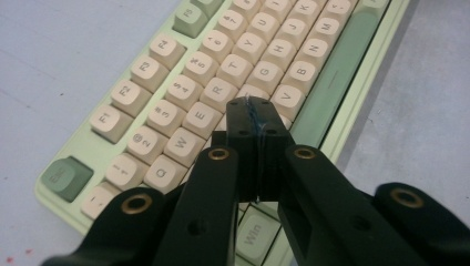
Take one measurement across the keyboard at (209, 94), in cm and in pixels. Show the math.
Real size: about 20.3 cm
Opposite edges: (73, 134), (388, 43)
Size in pixels = sqrt((388 - 73)^2 + (134 - 43)^2) = 328 px
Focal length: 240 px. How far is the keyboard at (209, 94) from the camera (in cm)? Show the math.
Depth = focal length * real size / size in pixels = 240 * 20.3 / 328 = 14.9 cm
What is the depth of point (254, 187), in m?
0.090
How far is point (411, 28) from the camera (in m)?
0.177
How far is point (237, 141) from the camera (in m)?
0.085
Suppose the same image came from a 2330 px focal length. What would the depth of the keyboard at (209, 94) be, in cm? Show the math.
Depth = focal length * real size / size in pixels = 2330 * 20.3 / 328 = 144.2 cm
